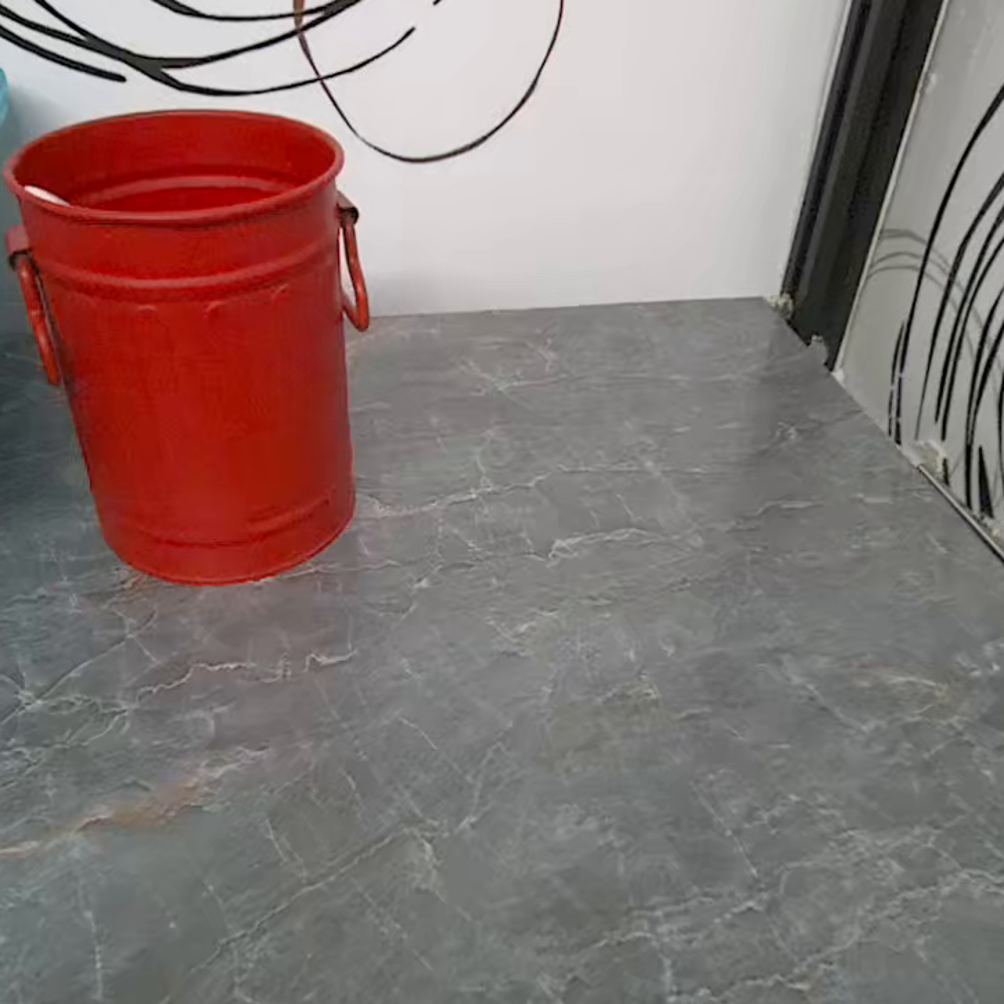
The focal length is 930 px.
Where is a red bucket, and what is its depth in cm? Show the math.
Position in the image: (180, 471)
Edge pixels: (168, 113), (227, 581)
Size in the image = √((227 - 168)² + (581 - 113)²) = 472 px
Physical size ≈ 14.7 cm
Depth = focal length · physical size / size in the image = 930 · 14.7 / 472 = 29.0 cm
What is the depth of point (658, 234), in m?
0.497
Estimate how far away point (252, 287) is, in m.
0.259
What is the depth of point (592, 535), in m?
0.337
